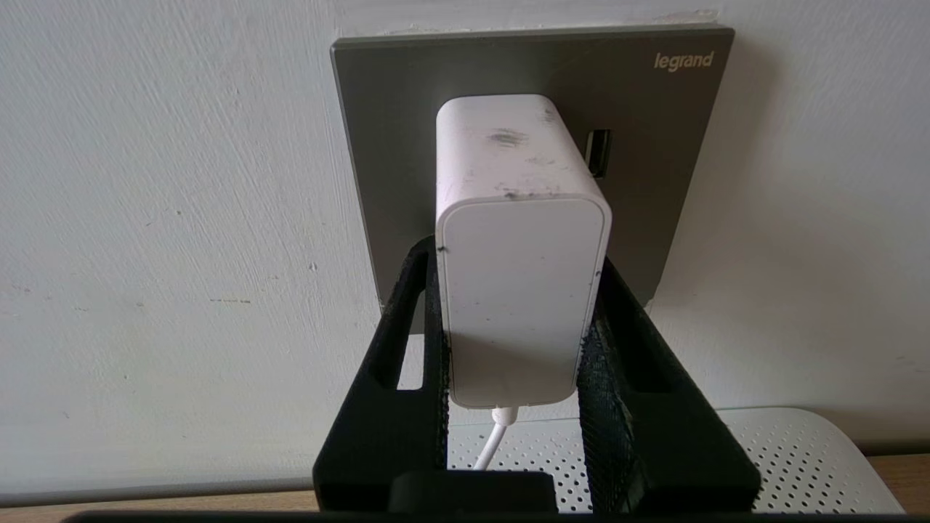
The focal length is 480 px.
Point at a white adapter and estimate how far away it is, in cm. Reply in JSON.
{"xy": [521, 204], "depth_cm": 8.1}
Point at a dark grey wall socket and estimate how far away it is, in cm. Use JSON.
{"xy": [628, 78], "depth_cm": 11.0}
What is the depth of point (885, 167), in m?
0.135
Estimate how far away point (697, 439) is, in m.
0.070
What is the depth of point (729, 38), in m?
0.106
